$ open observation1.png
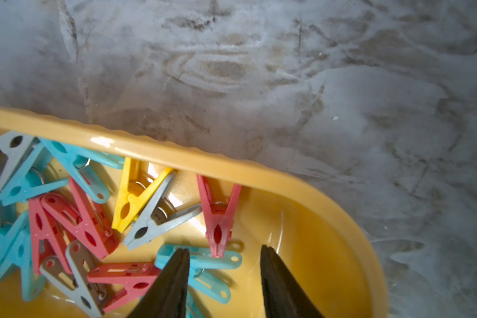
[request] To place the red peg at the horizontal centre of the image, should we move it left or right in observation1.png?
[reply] right
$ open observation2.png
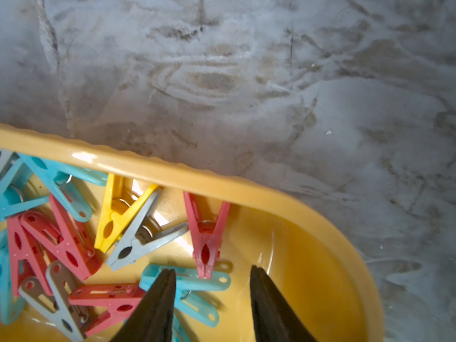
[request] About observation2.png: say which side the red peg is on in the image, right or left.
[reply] left
